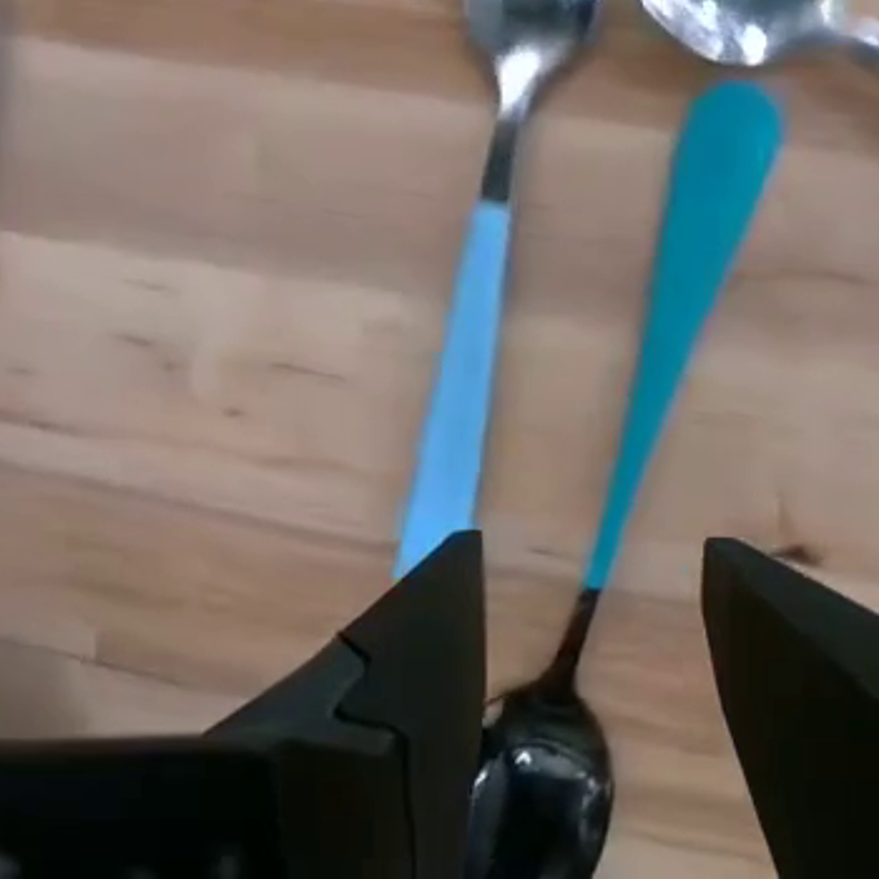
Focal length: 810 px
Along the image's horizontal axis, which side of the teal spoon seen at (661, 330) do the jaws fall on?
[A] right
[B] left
[B] left
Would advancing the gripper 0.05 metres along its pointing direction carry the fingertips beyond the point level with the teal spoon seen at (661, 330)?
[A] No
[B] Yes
[A] No
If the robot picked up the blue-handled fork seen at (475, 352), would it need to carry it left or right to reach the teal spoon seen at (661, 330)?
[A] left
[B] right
[B] right
